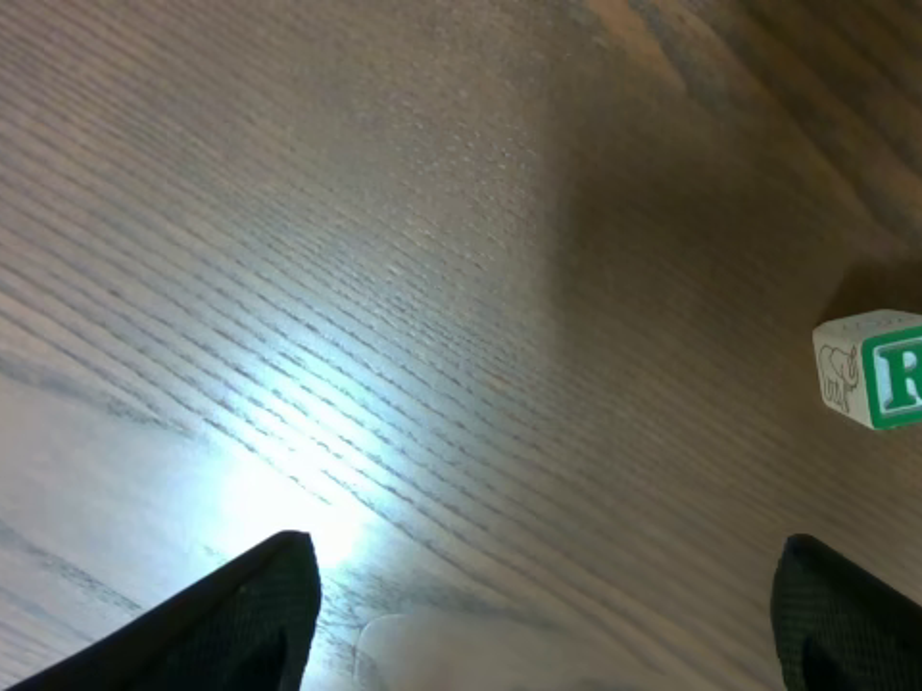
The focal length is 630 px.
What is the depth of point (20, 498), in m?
0.210
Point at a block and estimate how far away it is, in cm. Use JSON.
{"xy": [888, 352], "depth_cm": 18.6}
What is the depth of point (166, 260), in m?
0.199
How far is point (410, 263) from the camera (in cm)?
20.4
